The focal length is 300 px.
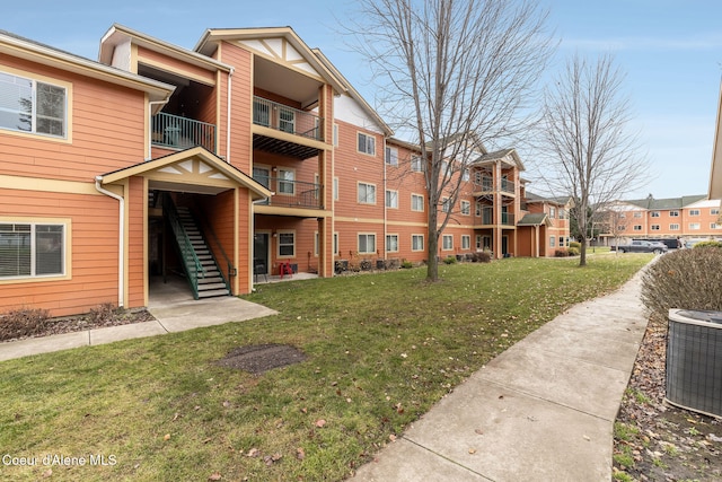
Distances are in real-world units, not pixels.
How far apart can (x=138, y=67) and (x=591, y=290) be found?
18.5 meters

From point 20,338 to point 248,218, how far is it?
618cm

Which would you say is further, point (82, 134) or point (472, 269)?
point (472, 269)

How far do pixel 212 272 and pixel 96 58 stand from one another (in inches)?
429

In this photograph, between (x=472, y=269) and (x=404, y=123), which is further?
(x=472, y=269)

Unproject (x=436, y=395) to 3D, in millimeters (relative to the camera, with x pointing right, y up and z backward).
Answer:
(937, -1930, -3744)

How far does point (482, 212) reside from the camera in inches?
1145

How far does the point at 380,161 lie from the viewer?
2081 centimetres

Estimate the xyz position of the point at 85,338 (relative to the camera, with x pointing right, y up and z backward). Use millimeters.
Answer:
(-5562, -1956, -6047)

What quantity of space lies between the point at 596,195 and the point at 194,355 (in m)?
24.5

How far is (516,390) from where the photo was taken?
12.9 ft

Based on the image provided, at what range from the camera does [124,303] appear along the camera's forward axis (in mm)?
8188

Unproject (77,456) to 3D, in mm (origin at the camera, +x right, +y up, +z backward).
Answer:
(-2559, -1944, -2705)

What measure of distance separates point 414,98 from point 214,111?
7896 millimetres

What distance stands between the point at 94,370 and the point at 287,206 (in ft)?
34.2

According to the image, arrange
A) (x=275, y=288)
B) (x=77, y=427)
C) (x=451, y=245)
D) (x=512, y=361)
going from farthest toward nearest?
(x=451, y=245) > (x=275, y=288) > (x=512, y=361) > (x=77, y=427)

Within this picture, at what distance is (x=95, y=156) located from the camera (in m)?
8.01

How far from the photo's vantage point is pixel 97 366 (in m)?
4.62

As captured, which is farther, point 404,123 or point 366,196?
point 366,196

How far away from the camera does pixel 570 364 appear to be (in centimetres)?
473

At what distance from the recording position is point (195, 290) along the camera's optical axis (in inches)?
385

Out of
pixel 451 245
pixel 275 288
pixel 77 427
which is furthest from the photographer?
pixel 451 245

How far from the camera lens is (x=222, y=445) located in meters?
2.82
